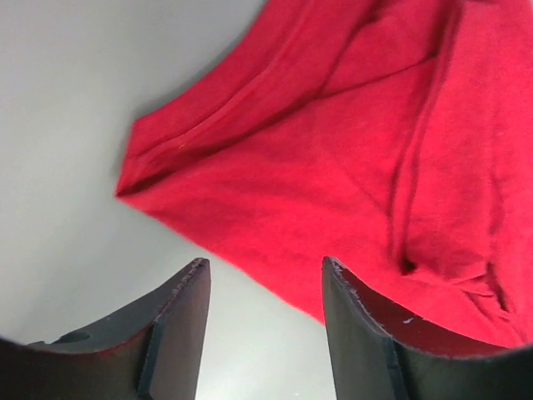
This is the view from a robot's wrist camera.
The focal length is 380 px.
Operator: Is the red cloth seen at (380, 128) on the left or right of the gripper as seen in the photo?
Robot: right
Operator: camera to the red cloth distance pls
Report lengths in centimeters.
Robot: 24.4
